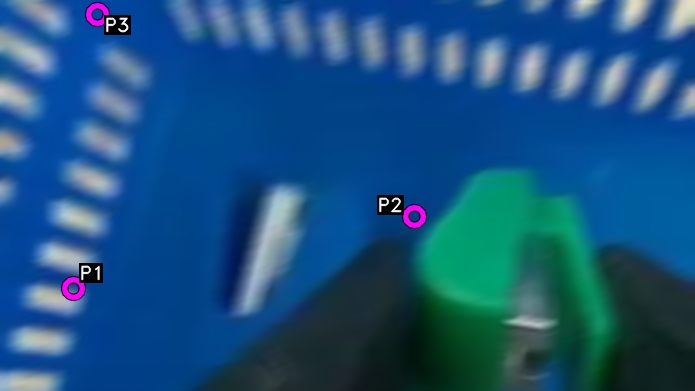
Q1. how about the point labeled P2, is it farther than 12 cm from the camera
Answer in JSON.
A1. {"value": true}

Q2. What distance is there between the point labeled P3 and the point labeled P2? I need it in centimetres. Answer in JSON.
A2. {"value_cm": 7}

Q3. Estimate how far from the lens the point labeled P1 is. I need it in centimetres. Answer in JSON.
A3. {"value_cm": 17}

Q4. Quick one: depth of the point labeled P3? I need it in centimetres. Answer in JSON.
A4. {"value_cm": 16}

